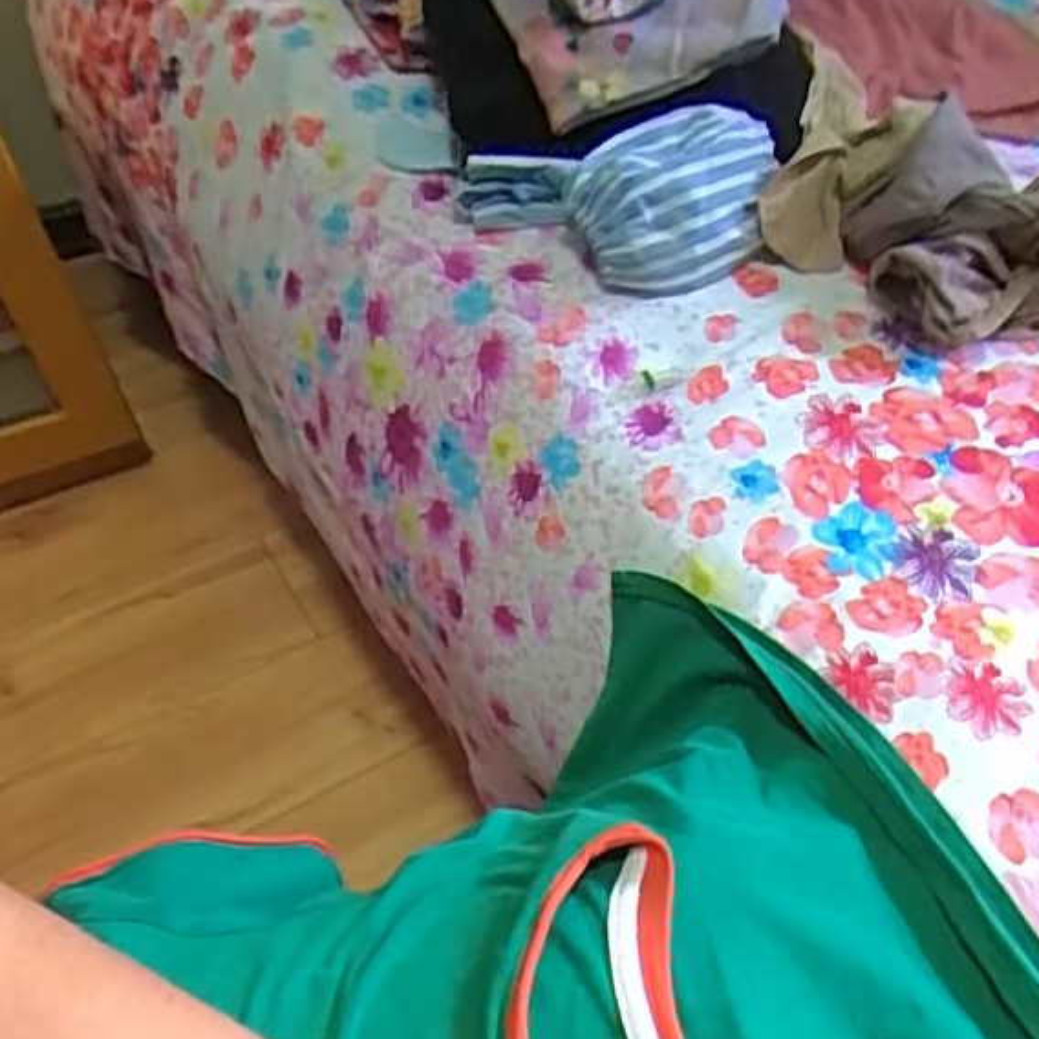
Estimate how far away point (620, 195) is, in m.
0.54
